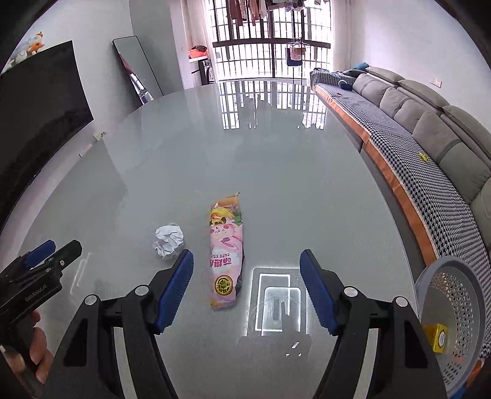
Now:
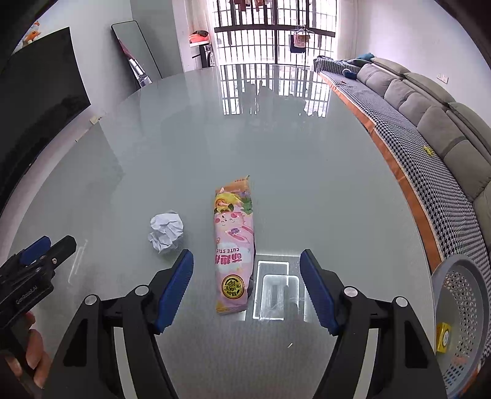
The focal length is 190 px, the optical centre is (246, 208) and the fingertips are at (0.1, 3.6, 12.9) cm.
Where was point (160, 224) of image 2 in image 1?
[164, 234]
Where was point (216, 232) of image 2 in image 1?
[211, 241]
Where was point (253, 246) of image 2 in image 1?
[241, 252]
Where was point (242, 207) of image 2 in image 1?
[233, 220]
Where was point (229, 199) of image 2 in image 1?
[222, 213]
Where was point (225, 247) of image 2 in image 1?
[218, 253]
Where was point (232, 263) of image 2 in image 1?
[223, 265]
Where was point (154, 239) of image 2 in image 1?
[159, 247]
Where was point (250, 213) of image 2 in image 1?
[240, 225]
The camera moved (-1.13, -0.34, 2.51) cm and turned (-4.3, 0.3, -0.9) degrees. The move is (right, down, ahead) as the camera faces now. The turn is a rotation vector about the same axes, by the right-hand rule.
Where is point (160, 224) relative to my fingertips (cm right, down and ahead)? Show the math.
Match in image 1: (164, 234)
Lens distortion: small
Without the rotation = (164, 234) rotated by (4.3, -0.3, 0.9) degrees = (163, 218)
Parallax in y = 218 - 224 = -6 px, too small to triangulate
Depth ≈ 16.6 cm
Right of the camera ≈ -8.1 cm
Down from the camera ≈ 1.5 cm
From the fingertips = (right, down, depth) - fingertips = (-8.1, 1.5, 16.6) - (0.1, 3.6, 12.9) = (-8.2, -2.1, 3.7) cm
Would the fingertips close on that exact spot? no
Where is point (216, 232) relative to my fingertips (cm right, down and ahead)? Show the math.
Match in image 1: (211, 241)
Lens distortion: small
Without the rotation = (211, 241) rotated by (4.3, -0.3, 0.9) degrees = (210, 226)
Parallax in x = 210 - 216 = -6 px, too small to triangulate
Depth ≈ 16.7 cm
Right of the camera = (x - centre x) × depth / focal length = (216 - 246) × 16.7 / 190 = -2.6 cm
Down from the camera = (y - centre y) × depth / focal length = (232 - 208) × 16.7 / 190 = 2.1 cm
From the fingertips = (right, down, depth) - fingertips = (-2.6, 2.1, 16.7) - (0.1, 3.6, 12.9) = (-2.7, -1.5, 3.8) cm
Would the fingertips close on that exact spot? no
